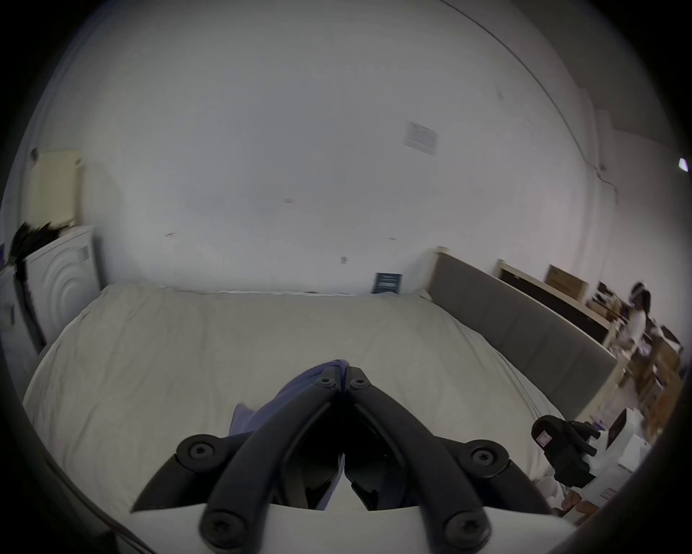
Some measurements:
Operator: Who is nearer to the camera, the spot at 367,138 or the spot at 288,355?
[1] the spot at 288,355
[2] the spot at 367,138
Robot: [1] the spot at 288,355
Operator: What's the z-distance of the spot at 446,311 from the camera?
[1] 106 centimetres
[2] 76 centimetres
Robot: [1] 106 centimetres
Operator: So is the spot at 274,205 further from the camera than 55 centimetres, would you say?
[1] No
[2] Yes
Robot: [2] Yes
Operator: Could you estimate how far the spot at 503,330 is from the camera?
[1] 69 centimetres
[2] 34 centimetres
[3] 291 centimetres
[4] 142 centimetres
Robot: [1] 69 centimetres
Operator: Checking: how far is the spot at 248,279 from my camera right now?
[1] 60 centimetres
[2] 103 centimetres
Robot: [2] 103 centimetres
Operator: Quick one: depth of the spot at 197,170?
[1] 23 centimetres
[2] 75 centimetres
[3] 34 centimetres
[4] 51 centimetres
Robot: [2] 75 centimetres
Operator: distance the spot at 197,170 and the spot at 288,355
[1] 30 centimetres
[2] 96 centimetres
[3] 54 centimetres
Robot: [2] 96 centimetres
